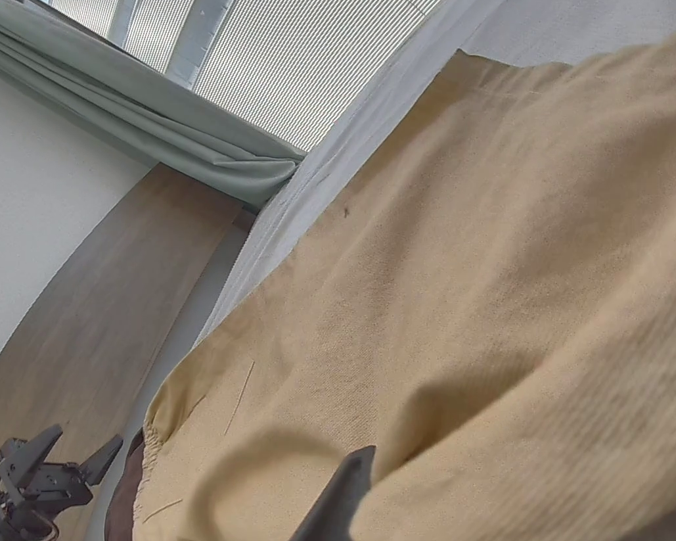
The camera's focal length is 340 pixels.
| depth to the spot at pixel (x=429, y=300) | 11 centimetres. |
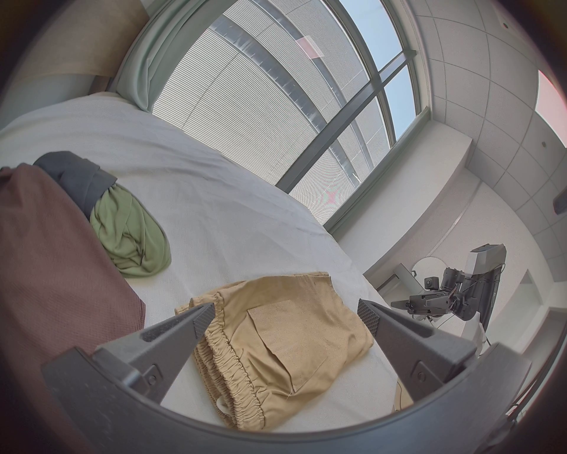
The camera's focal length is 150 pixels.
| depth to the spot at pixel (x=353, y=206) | 203 centimetres. |
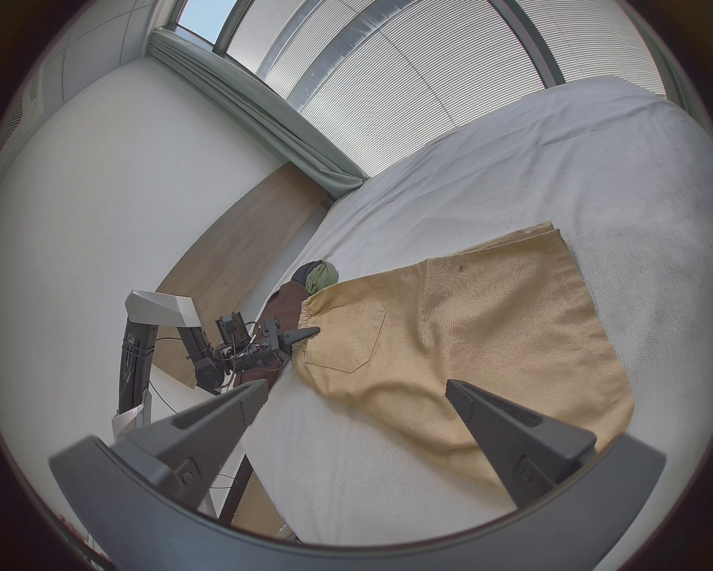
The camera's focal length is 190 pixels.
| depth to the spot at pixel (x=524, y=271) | 17 centimetres. |
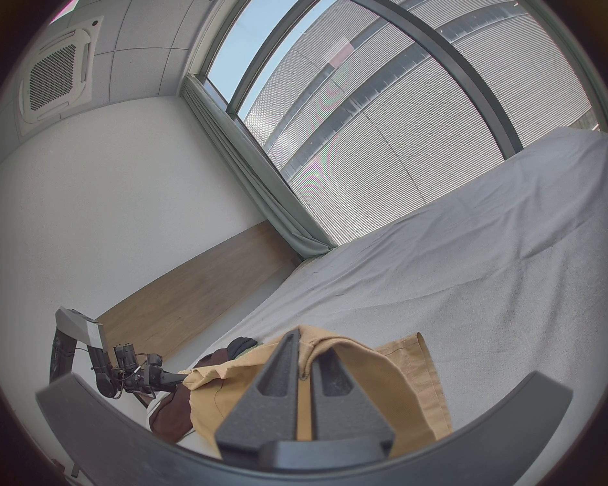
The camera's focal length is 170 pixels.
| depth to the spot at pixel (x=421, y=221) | 61 centimetres. |
